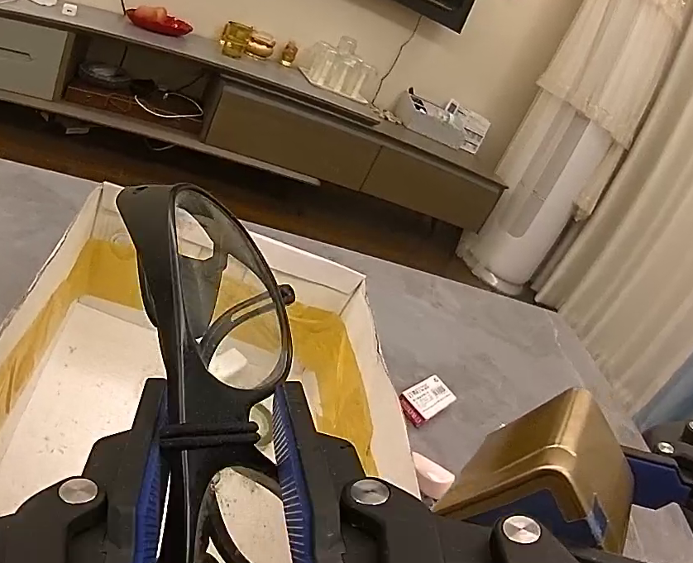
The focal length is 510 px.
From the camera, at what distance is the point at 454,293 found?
786mm

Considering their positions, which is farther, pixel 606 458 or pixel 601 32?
pixel 601 32

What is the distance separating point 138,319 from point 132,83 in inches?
55.37

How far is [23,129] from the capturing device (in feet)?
4.697

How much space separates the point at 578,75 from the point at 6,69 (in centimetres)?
204.5

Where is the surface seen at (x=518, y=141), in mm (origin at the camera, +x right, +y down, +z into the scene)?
(755, -570, 2024)

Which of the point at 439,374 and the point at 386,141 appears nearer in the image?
the point at 439,374

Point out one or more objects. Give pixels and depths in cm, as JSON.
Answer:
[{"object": "white box", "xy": [368, 340], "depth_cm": 36.9}]

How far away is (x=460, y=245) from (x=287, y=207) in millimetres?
816

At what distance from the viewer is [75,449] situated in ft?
0.960

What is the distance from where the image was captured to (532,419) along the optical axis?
5.81 inches

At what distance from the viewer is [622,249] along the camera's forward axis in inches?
76.82

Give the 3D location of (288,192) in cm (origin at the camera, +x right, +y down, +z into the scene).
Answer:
(-21.6, -33.7, 189.6)

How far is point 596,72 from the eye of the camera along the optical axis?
1710 mm

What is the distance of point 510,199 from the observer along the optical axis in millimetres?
2030

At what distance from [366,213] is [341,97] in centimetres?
53.7

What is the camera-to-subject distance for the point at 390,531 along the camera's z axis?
7.5 centimetres

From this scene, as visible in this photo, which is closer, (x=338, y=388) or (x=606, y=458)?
(x=606, y=458)
